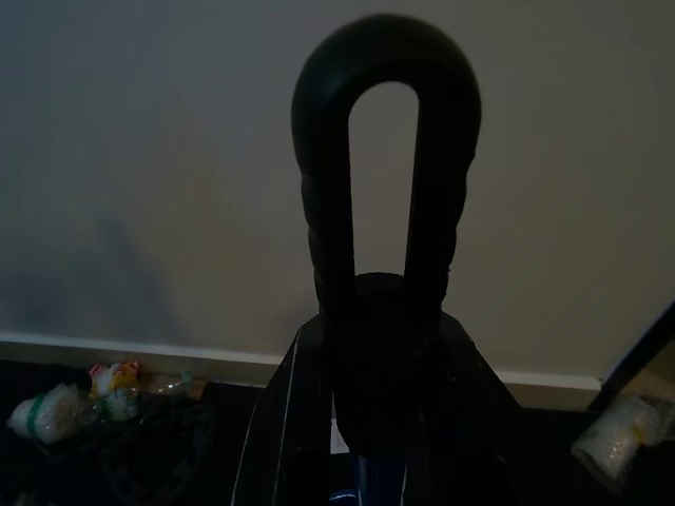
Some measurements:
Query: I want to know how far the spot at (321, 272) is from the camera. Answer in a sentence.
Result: From the lens, the spot at (321, 272) is about 7.3 cm away.
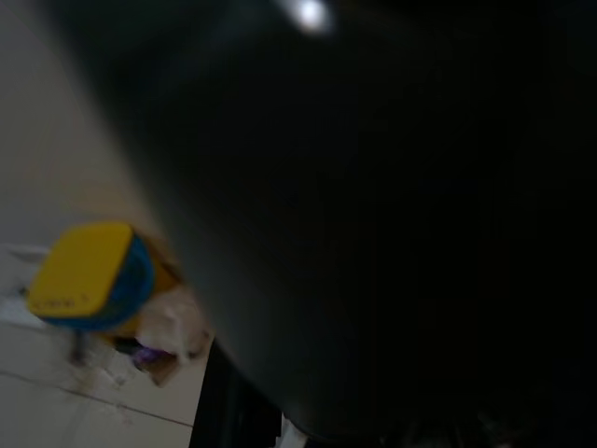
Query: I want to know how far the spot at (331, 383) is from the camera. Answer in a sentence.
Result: From the lens, the spot at (331, 383) is about 9.6 cm away.
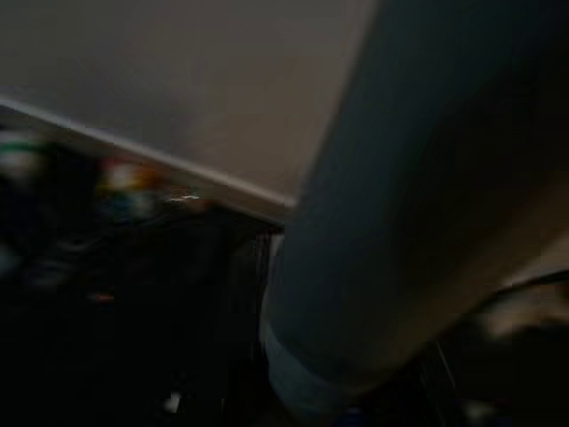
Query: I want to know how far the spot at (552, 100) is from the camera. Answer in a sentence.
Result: From the lens, the spot at (552, 100) is about 9.4 cm away.
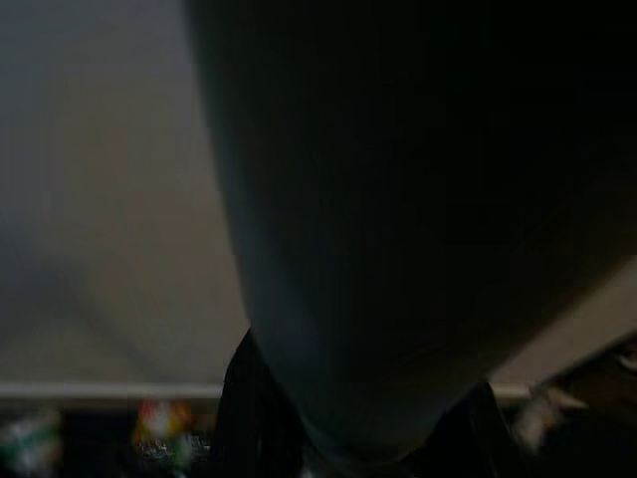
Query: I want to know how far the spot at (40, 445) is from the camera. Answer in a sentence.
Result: From the lens, the spot at (40, 445) is about 67.8 cm away.
